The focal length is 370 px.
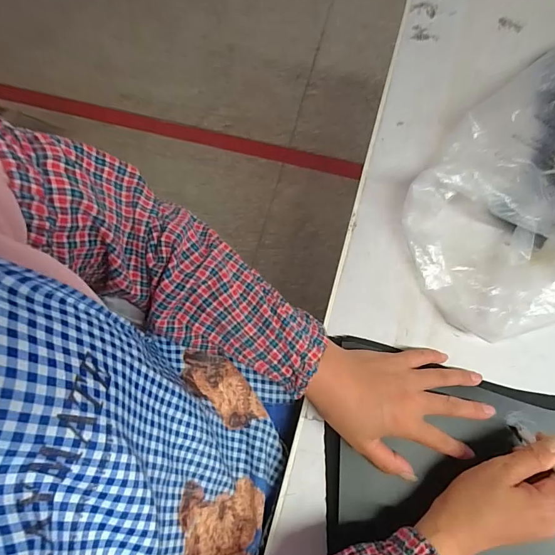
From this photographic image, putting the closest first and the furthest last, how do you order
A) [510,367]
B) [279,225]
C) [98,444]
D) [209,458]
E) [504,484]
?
1. [98,444]
2. [504,484]
3. [209,458]
4. [510,367]
5. [279,225]

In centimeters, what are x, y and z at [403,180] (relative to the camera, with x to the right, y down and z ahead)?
(15.1, -11.0, 44.3)

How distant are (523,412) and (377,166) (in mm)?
314

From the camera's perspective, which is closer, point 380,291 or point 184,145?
point 380,291

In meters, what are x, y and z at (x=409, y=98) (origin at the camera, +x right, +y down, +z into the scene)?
(0.170, -0.220, 0.485)

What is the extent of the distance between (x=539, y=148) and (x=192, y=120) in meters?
1.297

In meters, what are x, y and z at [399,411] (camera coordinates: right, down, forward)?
(0.110, 0.121, 0.311)

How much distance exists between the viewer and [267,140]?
55.98 inches

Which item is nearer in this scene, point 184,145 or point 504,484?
point 504,484

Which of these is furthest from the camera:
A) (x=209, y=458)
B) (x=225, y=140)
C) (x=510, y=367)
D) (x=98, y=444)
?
(x=225, y=140)

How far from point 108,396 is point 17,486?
0.057 metres

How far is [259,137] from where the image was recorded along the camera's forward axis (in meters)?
1.424

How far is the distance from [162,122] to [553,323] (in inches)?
58.38

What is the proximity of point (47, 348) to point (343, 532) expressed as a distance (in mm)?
291

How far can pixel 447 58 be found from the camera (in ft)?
1.636

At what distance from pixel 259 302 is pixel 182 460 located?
14.6 cm

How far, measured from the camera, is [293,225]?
1268mm

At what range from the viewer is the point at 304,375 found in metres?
0.314

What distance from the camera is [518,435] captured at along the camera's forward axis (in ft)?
1.044

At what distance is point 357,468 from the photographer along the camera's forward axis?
0.333 meters

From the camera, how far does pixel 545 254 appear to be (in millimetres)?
382

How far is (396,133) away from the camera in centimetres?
46.7
